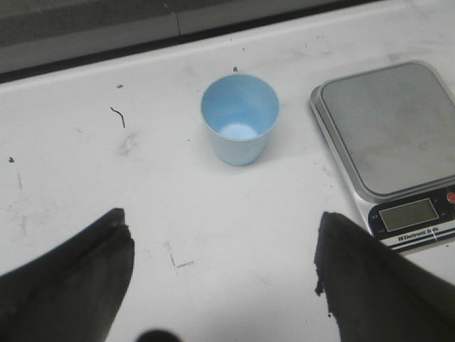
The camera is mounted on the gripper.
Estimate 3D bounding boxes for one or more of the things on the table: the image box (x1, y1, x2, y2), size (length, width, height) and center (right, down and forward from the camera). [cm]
1. light blue cup: [201, 74, 279, 165], [7.8, 7.3, 7.8], [1.4, -4.8, 36.4] cm

